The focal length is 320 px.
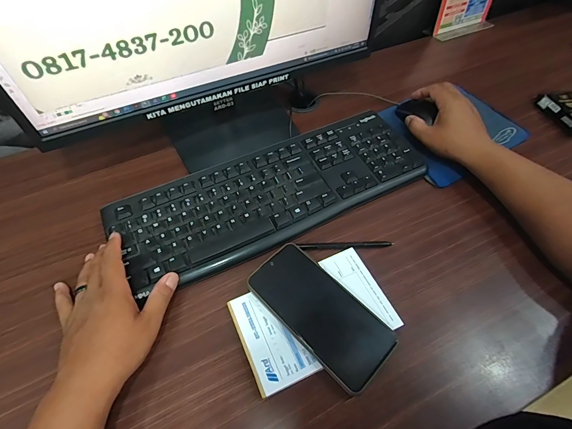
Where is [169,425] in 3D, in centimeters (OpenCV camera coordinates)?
(-11.1, 20.3, 30.6)

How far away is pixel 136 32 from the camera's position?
355 mm

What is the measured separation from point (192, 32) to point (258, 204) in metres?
0.22

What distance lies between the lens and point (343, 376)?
0.32 meters

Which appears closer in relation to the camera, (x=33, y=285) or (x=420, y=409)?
(x=420, y=409)

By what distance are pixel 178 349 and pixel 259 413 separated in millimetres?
109

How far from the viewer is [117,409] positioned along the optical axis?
1.025 ft

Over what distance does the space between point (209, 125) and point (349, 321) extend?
373 mm

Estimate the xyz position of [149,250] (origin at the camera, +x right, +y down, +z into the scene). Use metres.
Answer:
(-0.166, 0.044, 0.387)

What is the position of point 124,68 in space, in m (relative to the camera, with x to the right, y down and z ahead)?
(-0.191, -0.172, 0.376)

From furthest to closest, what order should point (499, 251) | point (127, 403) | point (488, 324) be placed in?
point (499, 251)
point (488, 324)
point (127, 403)

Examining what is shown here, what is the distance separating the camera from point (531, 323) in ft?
1.18

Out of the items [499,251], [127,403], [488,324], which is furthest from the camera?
[499,251]

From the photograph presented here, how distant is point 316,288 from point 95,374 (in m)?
0.22

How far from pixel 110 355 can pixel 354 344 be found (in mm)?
235

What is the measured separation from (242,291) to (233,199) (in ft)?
0.41

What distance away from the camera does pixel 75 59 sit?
1.139 ft

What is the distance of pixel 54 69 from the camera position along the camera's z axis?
34.4cm

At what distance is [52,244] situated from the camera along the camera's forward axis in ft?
1.36

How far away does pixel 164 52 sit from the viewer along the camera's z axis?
382mm

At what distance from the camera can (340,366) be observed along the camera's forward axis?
12.74 inches
